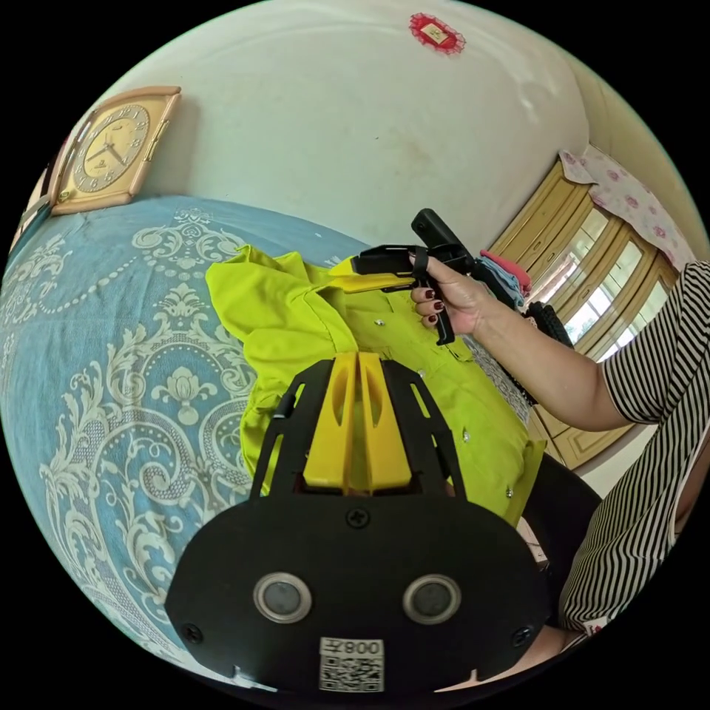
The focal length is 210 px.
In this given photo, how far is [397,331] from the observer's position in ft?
1.563

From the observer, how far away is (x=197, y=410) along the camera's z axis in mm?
170

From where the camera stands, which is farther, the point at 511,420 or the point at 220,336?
the point at 511,420

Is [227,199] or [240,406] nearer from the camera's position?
[240,406]

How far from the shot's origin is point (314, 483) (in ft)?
0.200

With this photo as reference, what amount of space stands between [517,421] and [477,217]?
1.448 metres

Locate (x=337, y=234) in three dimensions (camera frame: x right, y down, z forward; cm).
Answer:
(-8.2, -53.5, 78.7)

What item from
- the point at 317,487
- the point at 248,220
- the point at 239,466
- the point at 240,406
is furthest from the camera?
the point at 248,220

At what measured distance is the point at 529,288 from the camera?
3.688ft

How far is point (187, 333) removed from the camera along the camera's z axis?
21.2 centimetres

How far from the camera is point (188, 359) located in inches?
7.67

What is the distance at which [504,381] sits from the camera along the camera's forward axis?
2.407 feet

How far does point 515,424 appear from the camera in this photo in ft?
1.613

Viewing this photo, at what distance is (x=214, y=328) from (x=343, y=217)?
84.4 cm

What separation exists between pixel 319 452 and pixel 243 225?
0.638m

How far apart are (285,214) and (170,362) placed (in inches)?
29.00

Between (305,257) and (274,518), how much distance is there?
57.1cm

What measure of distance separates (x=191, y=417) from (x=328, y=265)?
50.0 centimetres

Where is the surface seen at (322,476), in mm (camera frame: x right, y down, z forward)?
(-12, 38, 62)

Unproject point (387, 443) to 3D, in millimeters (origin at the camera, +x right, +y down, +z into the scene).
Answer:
(11, 30, 73)

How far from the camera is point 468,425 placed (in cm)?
38.1

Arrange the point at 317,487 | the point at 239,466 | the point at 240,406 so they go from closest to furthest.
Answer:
the point at 317,487, the point at 239,466, the point at 240,406

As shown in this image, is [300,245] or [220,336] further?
[300,245]
